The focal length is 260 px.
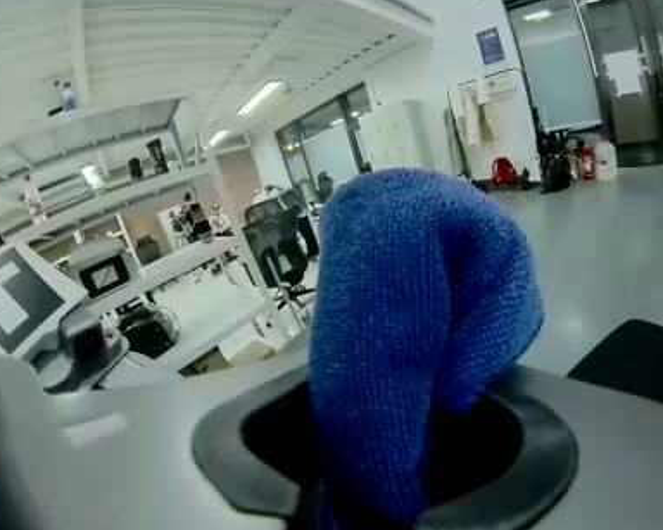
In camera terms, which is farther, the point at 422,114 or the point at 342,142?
the point at 342,142

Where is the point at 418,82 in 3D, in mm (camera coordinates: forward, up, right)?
(3063, 2658, 1185)

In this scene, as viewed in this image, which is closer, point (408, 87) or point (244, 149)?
point (408, 87)

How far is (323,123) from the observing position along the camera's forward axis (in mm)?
5093

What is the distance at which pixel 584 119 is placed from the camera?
1.97 meters

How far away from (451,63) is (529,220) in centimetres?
244.6

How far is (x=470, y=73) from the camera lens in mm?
2512

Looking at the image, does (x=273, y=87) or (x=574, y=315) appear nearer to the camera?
(x=574, y=315)

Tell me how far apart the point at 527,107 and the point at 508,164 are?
2.512 ft

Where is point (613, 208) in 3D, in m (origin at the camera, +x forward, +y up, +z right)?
(1.420, 0.399, 2.427)

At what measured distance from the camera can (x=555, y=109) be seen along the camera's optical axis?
2.16 m

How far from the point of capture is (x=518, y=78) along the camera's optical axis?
2.07 m

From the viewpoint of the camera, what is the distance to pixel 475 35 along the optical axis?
2191 millimetres

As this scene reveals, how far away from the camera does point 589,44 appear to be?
1412 mm

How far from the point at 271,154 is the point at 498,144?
17.813 feet

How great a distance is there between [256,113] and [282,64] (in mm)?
2197

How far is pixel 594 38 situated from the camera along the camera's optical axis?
1.33 m
